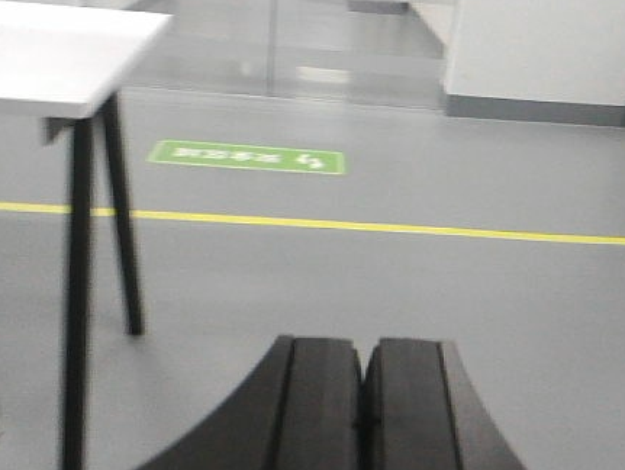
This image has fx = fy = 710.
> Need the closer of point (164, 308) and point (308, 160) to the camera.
point (164, 308)
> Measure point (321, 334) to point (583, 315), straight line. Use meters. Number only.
0.74
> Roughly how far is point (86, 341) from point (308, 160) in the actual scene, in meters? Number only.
1.93
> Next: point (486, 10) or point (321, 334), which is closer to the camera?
point (321, 334)
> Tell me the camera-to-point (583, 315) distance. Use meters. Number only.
1.95
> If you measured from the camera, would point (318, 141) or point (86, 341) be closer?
point (86, 341)
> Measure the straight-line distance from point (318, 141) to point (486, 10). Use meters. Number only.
1.20
